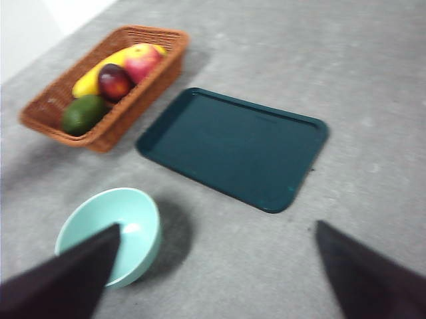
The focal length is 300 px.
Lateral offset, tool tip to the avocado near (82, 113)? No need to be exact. 0.22 metres left
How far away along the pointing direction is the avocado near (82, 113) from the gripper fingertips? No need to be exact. 0.37 metres
